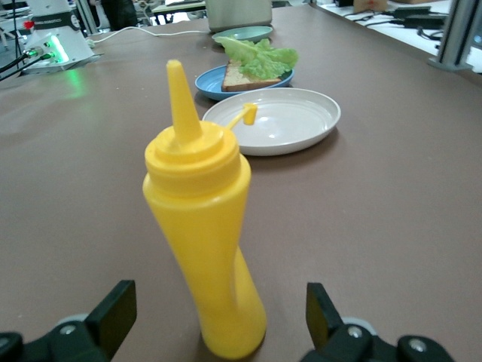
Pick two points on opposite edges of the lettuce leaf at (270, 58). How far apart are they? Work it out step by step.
True size ≈ 14.2 cm
Opposite edges: (229, 57), (296, 60)
Apparent size = √((296 − 229)² + (60 − 57)²) = 67 px
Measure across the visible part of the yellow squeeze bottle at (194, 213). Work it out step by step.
True size ≈ 3.8 cm
Opposite edges: (160, 227), (247, 192)
Apparent size = √((247 − 160)² + (227 − 192)²) = 94 px
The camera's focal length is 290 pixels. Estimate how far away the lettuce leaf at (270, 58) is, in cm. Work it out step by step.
Distance = focal length × true size / apparent size = 290 × 14.2 / 67 = 61.5 cm
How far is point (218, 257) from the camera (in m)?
0.129
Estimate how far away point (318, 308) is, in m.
0.122
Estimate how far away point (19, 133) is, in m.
0.540
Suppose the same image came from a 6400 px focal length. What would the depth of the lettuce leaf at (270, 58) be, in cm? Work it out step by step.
Distance = focal length × true size / apparent size = 6400 × 14.2 / 67 = 1356.4 cm
